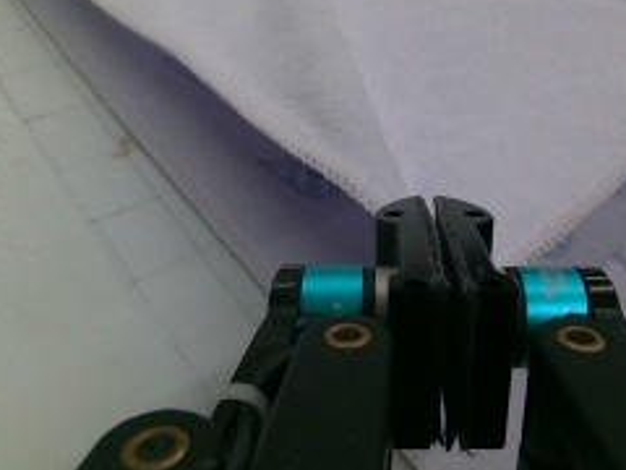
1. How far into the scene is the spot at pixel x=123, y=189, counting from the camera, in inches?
~7.1 in
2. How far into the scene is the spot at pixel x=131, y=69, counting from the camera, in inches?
~8.4 in
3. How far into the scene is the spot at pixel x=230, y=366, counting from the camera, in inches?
~5.9 in
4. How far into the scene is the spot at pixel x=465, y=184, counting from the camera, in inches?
~7.2 in
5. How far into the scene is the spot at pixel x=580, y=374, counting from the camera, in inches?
~2.5 in
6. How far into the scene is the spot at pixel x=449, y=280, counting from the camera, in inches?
~3.4 in
